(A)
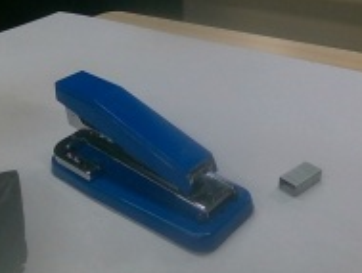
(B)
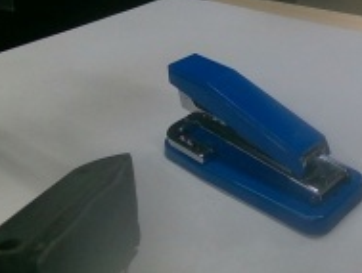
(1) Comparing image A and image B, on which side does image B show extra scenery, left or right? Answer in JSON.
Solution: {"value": "left"}
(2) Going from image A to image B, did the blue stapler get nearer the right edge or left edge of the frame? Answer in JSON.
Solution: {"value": "right edge"}
